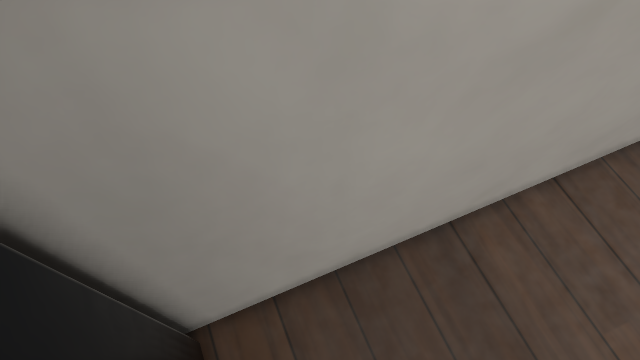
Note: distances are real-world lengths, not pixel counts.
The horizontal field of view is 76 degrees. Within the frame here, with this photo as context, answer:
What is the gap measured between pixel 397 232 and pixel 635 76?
438 mm

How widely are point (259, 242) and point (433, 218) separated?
38.0 centimetres

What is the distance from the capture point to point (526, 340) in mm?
735

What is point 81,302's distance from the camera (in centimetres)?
38.5

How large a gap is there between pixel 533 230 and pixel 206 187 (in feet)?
2.32

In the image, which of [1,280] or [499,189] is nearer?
[1,280]

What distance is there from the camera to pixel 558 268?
2.611 ft

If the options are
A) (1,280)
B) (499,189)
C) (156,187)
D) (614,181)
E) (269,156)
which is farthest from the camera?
(614,181)

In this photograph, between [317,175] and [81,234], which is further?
[317,175]

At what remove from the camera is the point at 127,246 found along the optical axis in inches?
16.87

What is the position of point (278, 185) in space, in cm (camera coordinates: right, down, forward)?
(-4.6, 0.6, 44.9)

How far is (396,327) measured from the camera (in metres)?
0.75

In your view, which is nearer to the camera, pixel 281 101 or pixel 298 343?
pixel 281 101

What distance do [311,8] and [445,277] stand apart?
2.140 feet

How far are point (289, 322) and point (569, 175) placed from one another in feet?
2.21

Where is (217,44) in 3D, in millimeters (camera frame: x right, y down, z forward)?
(-67, -89, 268)

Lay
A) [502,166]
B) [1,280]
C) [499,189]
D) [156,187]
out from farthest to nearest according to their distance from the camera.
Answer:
[499,189] → [502,166] → [156,187] → [1,280]

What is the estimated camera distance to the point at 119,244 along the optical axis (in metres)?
0.42

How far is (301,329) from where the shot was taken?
757mm

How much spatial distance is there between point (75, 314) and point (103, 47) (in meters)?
0.25

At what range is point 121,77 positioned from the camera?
26.0 cm

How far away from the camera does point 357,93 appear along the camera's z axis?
0.37 metres

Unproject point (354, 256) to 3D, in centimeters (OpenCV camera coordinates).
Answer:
(6.6, 14.7, 78.6)
